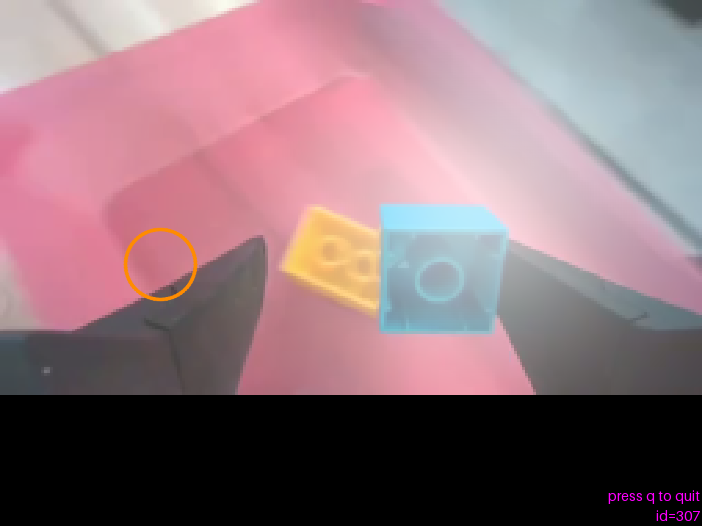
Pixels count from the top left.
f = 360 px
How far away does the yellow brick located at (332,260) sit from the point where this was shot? ~0.156 metres.
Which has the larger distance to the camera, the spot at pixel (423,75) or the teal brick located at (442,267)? The spot at pixel (423,75).
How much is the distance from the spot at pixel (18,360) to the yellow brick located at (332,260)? ~0.125 metres.
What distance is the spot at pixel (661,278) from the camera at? ~0.166 metres.
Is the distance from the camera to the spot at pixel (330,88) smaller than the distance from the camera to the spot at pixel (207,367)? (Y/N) N.
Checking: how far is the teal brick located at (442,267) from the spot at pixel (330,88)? ~0.159 metres.
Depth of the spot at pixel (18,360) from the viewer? ~0.035 metres.
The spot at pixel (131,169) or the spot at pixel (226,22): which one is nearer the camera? The spot at pixel (131,169).
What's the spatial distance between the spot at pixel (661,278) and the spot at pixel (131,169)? ~0.269 metres.
